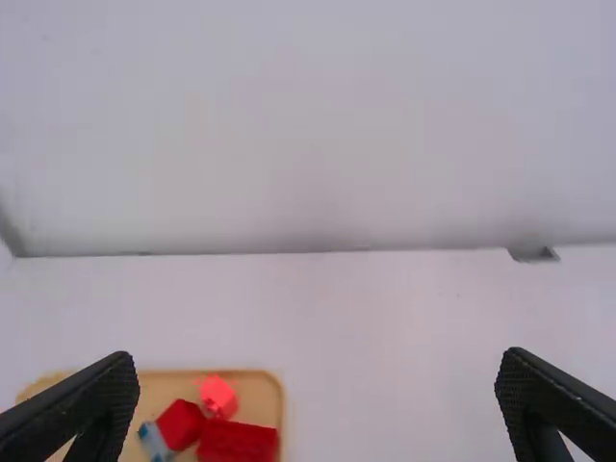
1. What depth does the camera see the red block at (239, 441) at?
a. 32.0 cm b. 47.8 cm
a
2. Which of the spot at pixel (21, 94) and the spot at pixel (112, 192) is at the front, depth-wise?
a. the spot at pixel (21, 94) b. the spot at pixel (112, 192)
a
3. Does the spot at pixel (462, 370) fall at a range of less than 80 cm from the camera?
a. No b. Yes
b
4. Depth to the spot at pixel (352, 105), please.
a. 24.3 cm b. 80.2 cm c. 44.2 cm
c
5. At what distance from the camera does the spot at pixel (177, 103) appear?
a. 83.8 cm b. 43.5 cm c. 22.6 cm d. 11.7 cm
b
